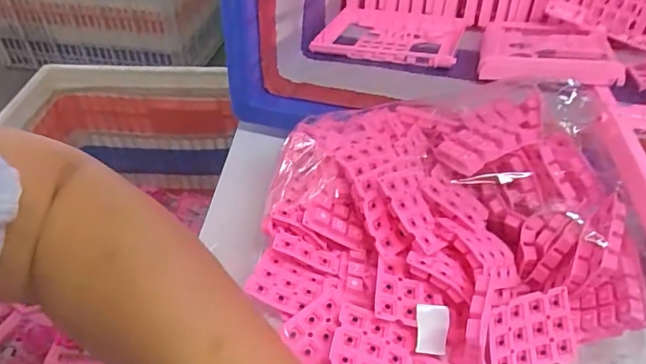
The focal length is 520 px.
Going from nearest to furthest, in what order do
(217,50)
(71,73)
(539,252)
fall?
1. (539,252)
2. (71,73)
3. (217,50)

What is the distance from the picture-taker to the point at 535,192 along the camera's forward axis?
0.373m

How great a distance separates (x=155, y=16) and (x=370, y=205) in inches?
63.80

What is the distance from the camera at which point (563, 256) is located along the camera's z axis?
0.349 meters

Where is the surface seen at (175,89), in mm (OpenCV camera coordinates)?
(-332, -207, 1161)

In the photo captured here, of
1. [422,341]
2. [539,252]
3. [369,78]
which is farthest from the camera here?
[369,78]

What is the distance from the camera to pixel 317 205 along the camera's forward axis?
0.370 meters

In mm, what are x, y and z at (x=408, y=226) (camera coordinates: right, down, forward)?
(56, 30, 345)

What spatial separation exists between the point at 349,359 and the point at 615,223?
0.185 meters

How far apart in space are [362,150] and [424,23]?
363mm

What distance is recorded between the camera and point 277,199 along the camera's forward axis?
1.247 ft

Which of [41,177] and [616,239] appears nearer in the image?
[41,177]

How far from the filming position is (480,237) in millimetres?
362

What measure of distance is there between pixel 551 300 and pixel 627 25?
0.418 meters

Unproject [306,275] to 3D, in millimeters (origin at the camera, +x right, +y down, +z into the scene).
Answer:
(-12, 68, 375)

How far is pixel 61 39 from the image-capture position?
1898 mm

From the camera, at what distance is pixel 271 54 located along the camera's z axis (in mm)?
551

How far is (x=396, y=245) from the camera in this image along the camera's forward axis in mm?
362

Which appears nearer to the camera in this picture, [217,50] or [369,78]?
[369,78]

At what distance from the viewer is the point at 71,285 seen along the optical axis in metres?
0.248

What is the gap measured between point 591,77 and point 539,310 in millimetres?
272

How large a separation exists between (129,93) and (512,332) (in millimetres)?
1069

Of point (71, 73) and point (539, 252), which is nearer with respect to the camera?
point (539, 252)
